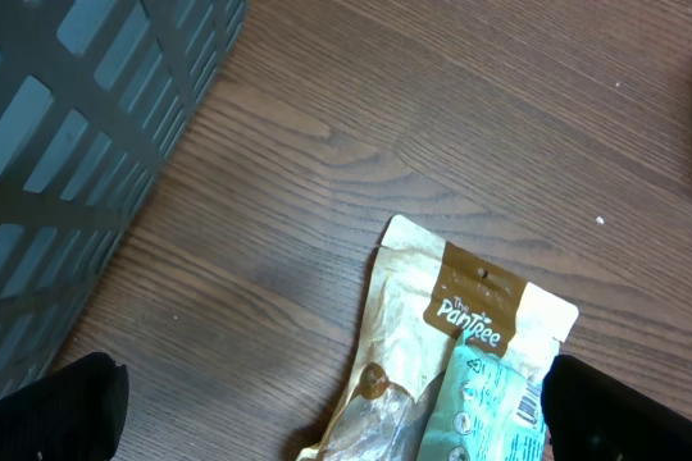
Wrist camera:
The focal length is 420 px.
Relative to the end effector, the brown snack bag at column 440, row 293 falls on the right.
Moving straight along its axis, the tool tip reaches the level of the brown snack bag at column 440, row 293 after 163 mm.
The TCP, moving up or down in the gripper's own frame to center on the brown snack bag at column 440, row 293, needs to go 89 mm down.
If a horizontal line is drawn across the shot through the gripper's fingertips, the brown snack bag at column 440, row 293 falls above it.
